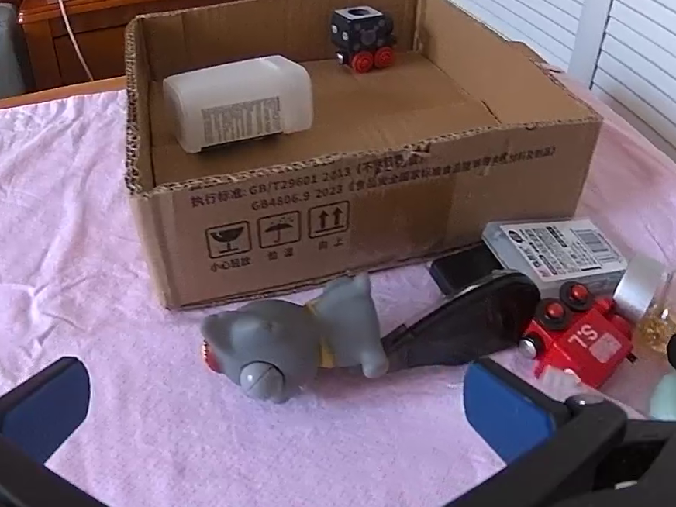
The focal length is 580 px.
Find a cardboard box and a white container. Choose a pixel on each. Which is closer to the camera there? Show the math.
Cardboard box: at (361, 217), depth ~ 27.5 cm
White container: at (237, 112), depth ~ 34.1 cm
Compare the depths: 27.5 < 34.1
Closer to the camera: cardboard box
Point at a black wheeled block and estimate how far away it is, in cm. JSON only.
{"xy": [361, 39], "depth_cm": 43.5}
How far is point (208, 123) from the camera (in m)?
0.339
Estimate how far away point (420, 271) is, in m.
0.304
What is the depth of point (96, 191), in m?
0.367
